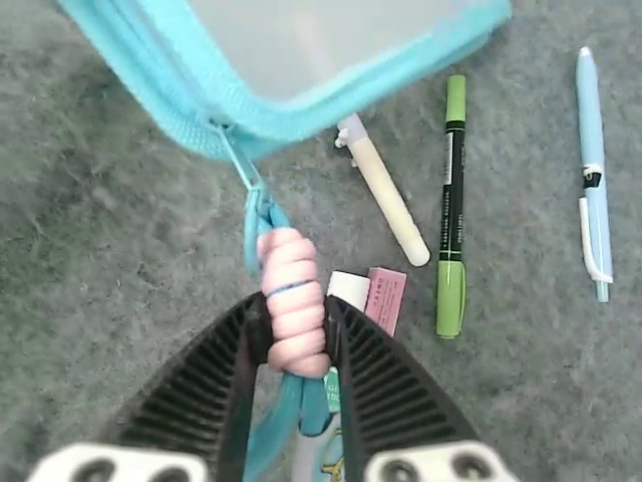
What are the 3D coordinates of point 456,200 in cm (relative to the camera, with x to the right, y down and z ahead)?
(6.8, -2.2, 24.1)

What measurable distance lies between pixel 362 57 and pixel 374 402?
0.647 feet

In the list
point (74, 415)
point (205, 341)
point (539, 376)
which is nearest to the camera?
point (205, 341)

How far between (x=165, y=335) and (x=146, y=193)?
70 mm

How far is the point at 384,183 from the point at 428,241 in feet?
0.134

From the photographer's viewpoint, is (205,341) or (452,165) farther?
(452,165)

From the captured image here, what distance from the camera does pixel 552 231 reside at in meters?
0.255

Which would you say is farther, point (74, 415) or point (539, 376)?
point (539, 376)

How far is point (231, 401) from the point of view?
3.67 inches

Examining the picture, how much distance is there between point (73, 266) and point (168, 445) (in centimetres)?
16.7

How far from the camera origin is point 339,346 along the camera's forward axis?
117 mm

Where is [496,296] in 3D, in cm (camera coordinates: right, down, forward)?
(9.1, 3.0, 24.7)

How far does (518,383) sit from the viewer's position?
24.6cm

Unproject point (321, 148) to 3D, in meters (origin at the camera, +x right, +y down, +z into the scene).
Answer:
(-0.004, -0.049, 0.237)

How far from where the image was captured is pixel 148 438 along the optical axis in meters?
0.080

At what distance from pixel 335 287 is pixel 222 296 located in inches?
2.23

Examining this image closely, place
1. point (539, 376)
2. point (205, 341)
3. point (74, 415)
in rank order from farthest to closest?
1. point (539, 376)
2. point (74, 415)
3. point (205, 341)

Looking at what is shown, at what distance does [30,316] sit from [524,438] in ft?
0.842

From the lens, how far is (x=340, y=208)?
0.237m

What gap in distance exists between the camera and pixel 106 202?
0.721 feet

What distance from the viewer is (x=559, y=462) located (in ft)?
0.810

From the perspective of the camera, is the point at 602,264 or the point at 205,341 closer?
the point at 205,341

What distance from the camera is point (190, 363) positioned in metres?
0.101
